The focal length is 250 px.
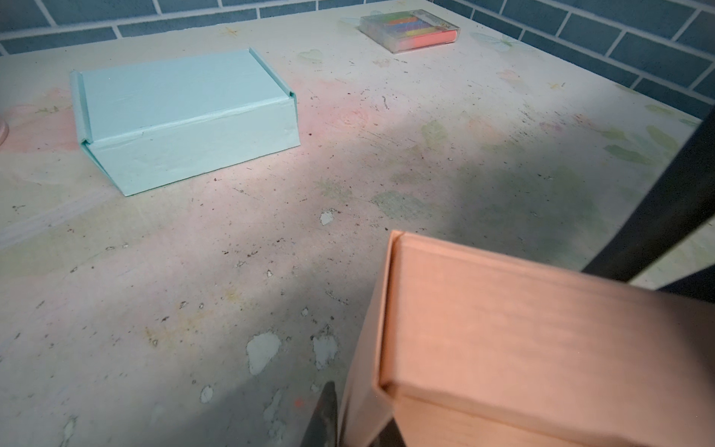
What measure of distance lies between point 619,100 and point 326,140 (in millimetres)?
444

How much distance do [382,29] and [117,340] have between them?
0.488 m

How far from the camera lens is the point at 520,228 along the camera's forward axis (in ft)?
0.726

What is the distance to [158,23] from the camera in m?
0.405

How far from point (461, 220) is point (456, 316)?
0.539 feet

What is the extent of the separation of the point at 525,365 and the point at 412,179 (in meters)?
0.194

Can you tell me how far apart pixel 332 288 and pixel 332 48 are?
38.1 cm

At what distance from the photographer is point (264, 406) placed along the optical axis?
12.3cm

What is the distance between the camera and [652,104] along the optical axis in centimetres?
40.6

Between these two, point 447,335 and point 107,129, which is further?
point 107,129

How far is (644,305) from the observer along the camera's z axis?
78mm

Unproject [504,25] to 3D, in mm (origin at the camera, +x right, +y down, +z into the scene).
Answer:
(317, -398, 596)

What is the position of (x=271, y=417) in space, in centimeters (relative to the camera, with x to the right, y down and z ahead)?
(-4.4, 9.2, 12.1)

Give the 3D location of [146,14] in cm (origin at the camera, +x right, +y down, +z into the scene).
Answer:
(-31.3, -28.9, 39.3)

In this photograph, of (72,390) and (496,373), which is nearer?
(496,373)

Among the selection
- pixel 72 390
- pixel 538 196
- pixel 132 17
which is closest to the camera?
pixel 72 390

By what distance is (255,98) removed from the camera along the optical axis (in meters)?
0.219

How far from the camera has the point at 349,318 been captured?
156mm

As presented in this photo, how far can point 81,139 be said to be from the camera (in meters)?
0.167

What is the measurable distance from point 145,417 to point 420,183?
0.791ft

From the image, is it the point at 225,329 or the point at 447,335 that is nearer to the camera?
the point at 447,335

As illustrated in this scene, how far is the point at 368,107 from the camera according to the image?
12.38 inches

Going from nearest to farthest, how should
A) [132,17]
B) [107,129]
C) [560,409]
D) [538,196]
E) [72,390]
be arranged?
[560,409], [72,390], [107,129], [538,196], [132,17]
